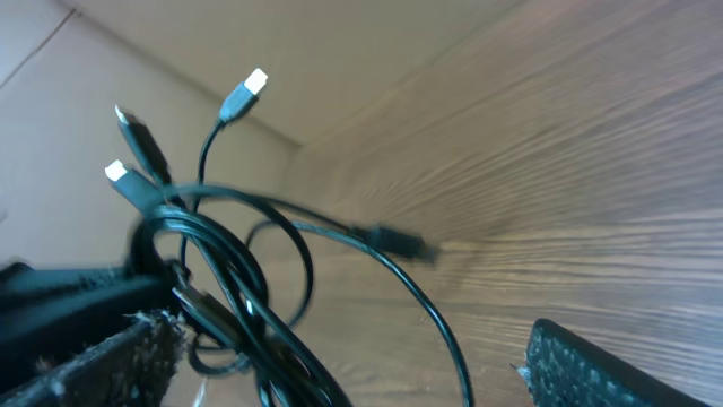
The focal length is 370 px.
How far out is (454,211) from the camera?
0.452 metres

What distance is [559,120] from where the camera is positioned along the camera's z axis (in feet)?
1.259

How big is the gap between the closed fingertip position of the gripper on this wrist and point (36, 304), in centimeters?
15.3

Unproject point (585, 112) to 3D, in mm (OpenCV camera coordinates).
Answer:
(226, -89, 362)

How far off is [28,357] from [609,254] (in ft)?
1.189

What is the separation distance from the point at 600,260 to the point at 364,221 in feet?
1.241

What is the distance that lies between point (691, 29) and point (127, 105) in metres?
1.074

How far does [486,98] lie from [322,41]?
37.3 cm

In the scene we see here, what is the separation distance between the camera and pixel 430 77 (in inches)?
25.69

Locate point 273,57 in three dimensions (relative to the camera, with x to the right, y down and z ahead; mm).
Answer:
(-185, -317, 801)

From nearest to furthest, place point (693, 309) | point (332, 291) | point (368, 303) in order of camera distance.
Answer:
1. point (693, 309)
2. point (368, 303)
3. point (332, 291)

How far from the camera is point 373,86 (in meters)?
0.793

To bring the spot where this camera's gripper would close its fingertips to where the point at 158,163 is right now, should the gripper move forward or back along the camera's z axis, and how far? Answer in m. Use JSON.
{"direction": "forward", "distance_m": 0.055}

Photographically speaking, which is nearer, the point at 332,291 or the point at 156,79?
the point at 332,291

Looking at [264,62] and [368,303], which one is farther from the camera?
[264,62]

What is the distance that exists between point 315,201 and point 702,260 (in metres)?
0.678

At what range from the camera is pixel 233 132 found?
1.066 metres

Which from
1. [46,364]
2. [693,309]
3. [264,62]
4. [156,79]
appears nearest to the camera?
[46,364]

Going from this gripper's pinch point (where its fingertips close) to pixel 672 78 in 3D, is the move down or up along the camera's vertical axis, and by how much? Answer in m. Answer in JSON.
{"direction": "up", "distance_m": 0.139}

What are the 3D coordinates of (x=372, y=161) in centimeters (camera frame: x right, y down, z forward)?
(2.6, -7.7, 69.5)

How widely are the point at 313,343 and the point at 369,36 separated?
54.6 centimetres

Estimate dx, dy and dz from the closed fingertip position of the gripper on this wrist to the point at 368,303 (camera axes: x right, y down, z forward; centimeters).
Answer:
(1.5, 10.7, 41.7)

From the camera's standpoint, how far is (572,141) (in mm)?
360

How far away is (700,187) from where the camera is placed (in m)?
0.259

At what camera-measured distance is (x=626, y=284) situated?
0.883 ft

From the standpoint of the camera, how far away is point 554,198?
0.350 meters

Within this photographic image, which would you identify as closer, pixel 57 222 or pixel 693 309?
pixel 693 309
